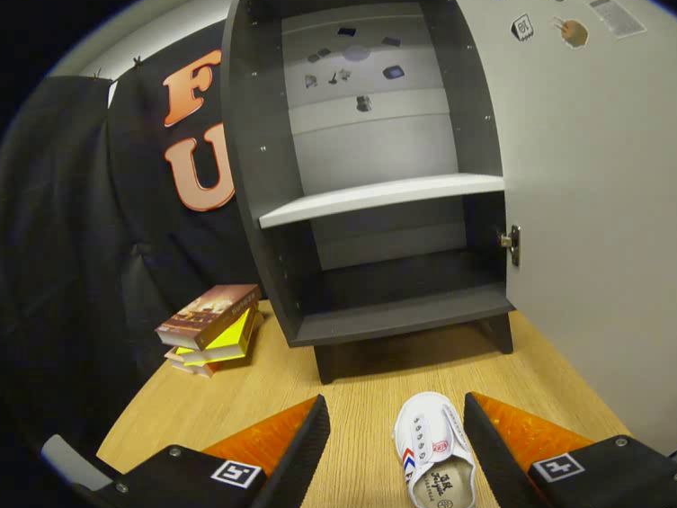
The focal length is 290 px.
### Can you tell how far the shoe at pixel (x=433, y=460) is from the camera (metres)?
Approximately 0.195 metres.

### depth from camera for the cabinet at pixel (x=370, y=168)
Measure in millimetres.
That's 583 millimetres.

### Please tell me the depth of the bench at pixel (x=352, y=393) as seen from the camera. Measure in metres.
I'd say 0.398 metres.

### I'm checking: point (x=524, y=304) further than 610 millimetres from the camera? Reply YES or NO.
NO

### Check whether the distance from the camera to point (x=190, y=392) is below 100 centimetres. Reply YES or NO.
YES

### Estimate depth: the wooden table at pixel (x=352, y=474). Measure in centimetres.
About 24.9 centimetres from the camera.

